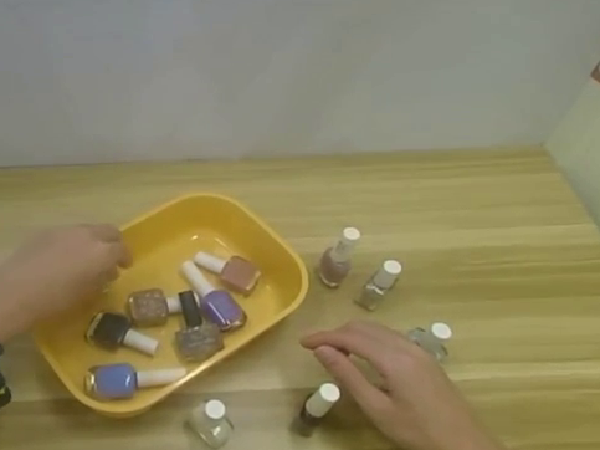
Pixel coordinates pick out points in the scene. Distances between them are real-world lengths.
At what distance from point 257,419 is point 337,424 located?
0.07 m

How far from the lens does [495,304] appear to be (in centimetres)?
69.4

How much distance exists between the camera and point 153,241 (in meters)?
0.63

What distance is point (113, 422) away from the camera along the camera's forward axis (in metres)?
0.54

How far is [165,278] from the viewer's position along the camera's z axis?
61.6cm

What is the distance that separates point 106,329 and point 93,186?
185mm

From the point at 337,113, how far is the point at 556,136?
0.26 meters

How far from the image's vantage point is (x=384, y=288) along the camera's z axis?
63.6 centimetres

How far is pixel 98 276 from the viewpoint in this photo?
0.47 metres

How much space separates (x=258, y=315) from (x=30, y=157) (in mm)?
313

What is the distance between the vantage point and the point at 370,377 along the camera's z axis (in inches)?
20.24

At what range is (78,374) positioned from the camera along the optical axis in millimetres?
542

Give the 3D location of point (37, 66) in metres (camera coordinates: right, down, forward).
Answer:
(-0.258, -0.176, 0.588)

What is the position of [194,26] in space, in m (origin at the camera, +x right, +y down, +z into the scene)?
(-0.098, -0.214, 0.601)

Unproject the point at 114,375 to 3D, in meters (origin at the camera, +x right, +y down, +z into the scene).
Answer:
(-0.160, 0.148, 0.549)

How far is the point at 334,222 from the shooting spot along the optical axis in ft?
2.32
